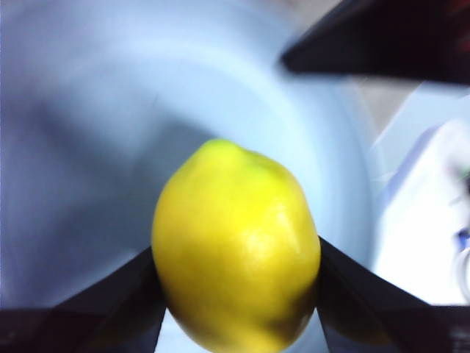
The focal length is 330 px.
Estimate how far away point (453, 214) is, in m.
0.34
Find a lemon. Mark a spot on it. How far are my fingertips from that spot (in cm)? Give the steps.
Where the fingertips would meet: pixel (240, 244), depth ≈ 13.3 cm
Lemon: pixel (236, 242), depth ≈ 8.9 cm
Forward = object depth - fingertip depth = 8.9 - 13.3 = -4.4 cm
Right of the fingertips ≈ -0.1 cm
Down from the fingertips ≈ -0.9 cm
Total distance = sqrt(forward^2 + right^2 + down^2) = sqrt((-4.4)^2 + (-0.1)^2 + (-0.9)^2) = 4.5 cm
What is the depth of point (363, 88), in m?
0.33
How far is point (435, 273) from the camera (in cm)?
32.0
